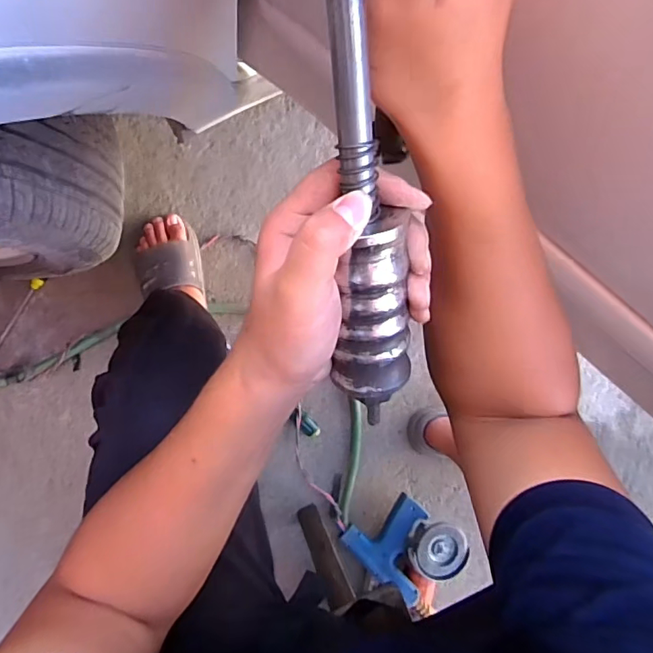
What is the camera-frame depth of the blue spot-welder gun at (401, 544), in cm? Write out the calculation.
Edges: (346, 527), (417, 606)
Real span parallel to the image plane ≈ 19.3 cm
Apparent span = √((417 - 346)² + (606 - 527)²) = 106 px
Focal length ≈ 510 px
Depth = focal length · real span / apparent span = 510 · 19.3 / 106 = 92.9 cm
